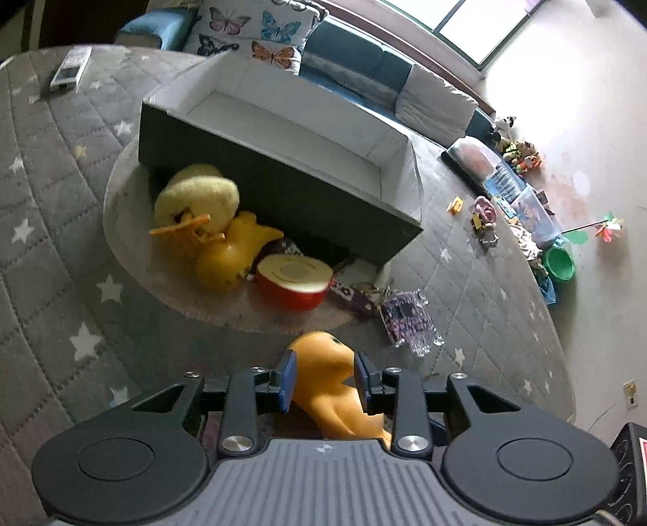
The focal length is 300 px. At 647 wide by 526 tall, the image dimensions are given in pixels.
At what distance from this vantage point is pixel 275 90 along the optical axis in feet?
1.101

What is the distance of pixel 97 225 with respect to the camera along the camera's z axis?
0.612 feet

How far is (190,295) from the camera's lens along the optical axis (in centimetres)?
20.4

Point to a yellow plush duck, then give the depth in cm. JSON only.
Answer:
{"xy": [198, 194], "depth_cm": 18.4}

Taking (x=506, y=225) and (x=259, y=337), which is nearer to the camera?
(x=259, y=337)

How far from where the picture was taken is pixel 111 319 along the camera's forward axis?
0.541 ft

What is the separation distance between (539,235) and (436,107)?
110.8 cm

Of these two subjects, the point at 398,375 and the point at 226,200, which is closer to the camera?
the point at 398,375

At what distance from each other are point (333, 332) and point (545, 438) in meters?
0.202

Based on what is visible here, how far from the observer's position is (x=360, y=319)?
0.884 feet

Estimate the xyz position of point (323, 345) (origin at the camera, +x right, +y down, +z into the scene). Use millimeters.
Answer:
(-1, 38, 186)

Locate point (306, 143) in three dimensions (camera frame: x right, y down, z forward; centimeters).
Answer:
(-2.6, -18.7, 36.5)

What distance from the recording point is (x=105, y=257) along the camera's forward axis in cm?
18.0

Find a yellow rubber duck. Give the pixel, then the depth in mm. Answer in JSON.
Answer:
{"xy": [231, 259], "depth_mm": 196}

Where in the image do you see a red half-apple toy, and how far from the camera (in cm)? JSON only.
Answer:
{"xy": [293, 283], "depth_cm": 21.4}

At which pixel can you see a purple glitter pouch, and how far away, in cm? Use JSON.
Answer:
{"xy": [407, 320], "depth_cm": 26.5}

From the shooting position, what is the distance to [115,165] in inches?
8.63

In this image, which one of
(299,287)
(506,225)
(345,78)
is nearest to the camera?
(299,287)

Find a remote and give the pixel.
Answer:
(71,69)

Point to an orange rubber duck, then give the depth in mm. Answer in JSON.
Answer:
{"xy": [324, 364], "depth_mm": 178}

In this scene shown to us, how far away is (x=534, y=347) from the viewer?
419mm

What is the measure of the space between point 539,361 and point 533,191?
1.890 meters

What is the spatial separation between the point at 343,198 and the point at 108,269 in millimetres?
196
